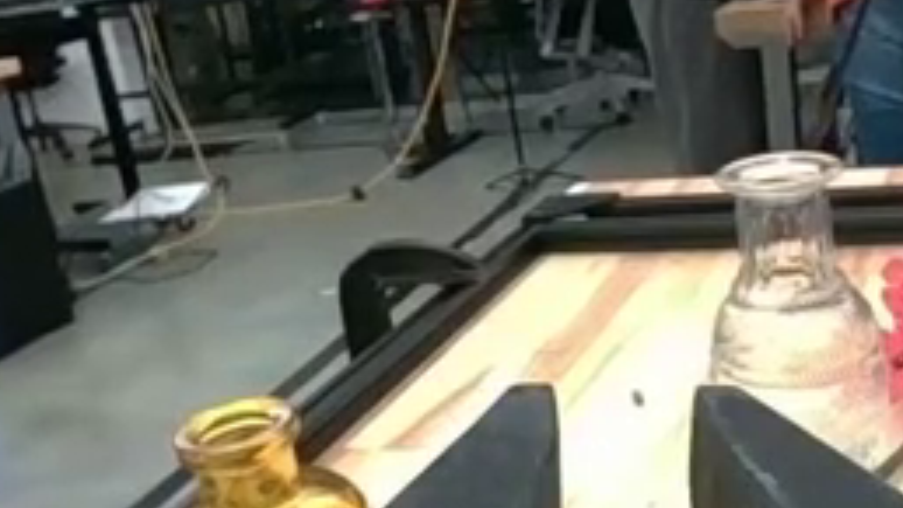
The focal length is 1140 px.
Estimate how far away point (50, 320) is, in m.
3.570
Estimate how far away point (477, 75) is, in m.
5.077
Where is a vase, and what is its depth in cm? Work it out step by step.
Pixel: (799, 327)
Edges: (722, 308), (869, 308)
Apparent size = 869 - 722 = 147 px
Real size ~ 5.9 cm
Distance from the camera = focal length * real size / apparent size = 1140 * 5.9 / 147 = 45.8 cm
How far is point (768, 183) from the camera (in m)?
0.445
